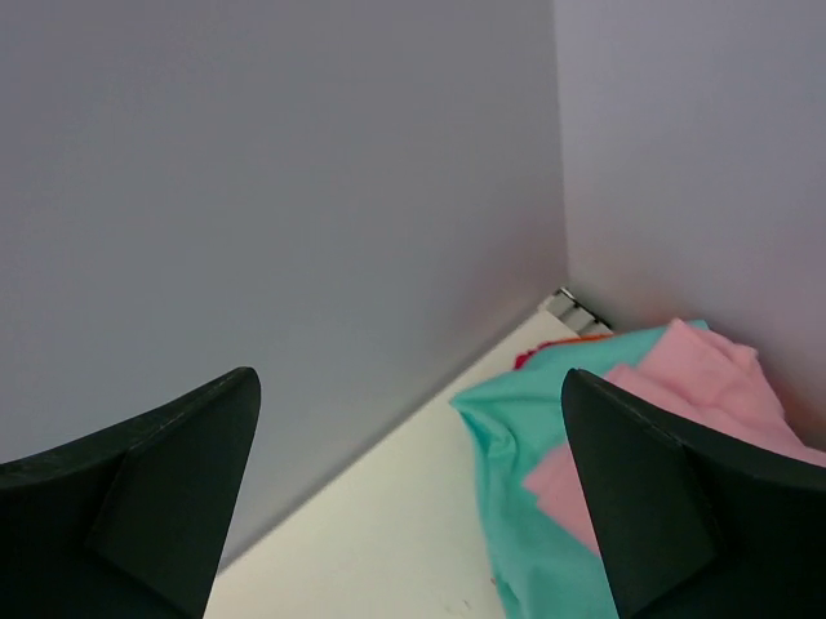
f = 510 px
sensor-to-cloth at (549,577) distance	37 centimetres
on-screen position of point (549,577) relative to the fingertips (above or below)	Below
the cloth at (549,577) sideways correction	Right: 11 centimetres
